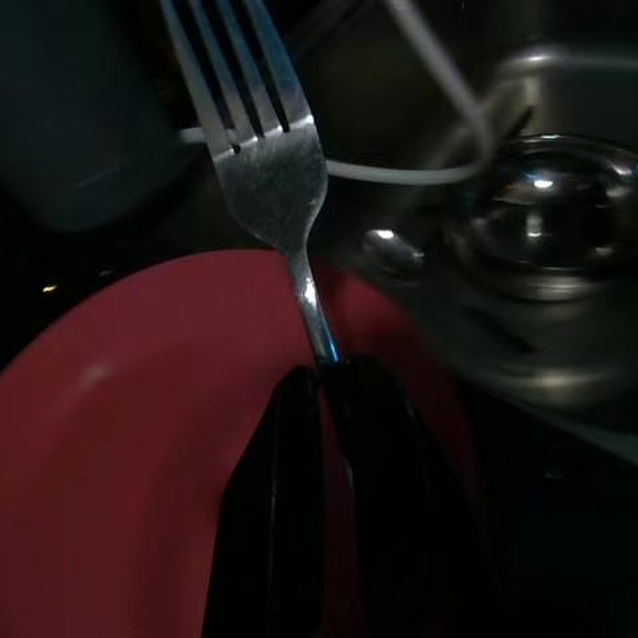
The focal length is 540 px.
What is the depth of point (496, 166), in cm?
46.0
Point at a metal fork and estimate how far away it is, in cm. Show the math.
Pixel: (267, 158)
Opposite edges: (223, 190), (323, 157)
Apparent size = √((323 − 223)² + (190 − 157)²) = 105 px
Actual size ≈ 2.3 cm
Depth = focal length × actual size ÷ apparent size = 540 × 2.3 ÷ 105 = 11.8 cm
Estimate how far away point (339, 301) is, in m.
0.19
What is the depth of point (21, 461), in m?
0.22
